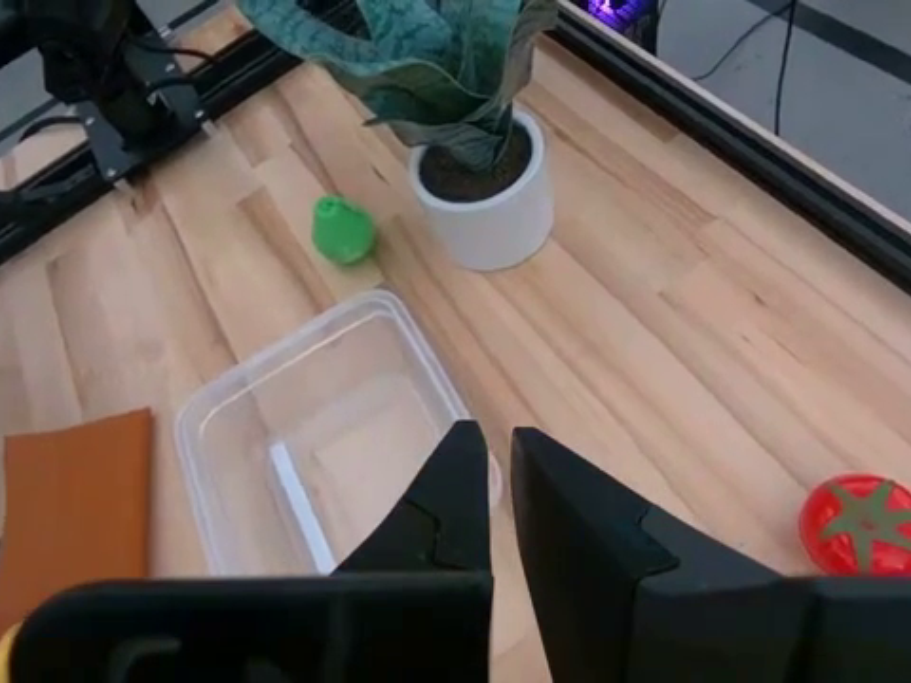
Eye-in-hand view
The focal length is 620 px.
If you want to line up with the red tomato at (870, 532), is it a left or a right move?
Right.
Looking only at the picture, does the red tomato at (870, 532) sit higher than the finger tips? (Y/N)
N.
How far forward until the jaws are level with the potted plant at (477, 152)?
Roughly 308 millimeters.
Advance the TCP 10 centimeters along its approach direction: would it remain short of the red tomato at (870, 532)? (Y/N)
Y.
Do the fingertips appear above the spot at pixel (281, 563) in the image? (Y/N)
Y.
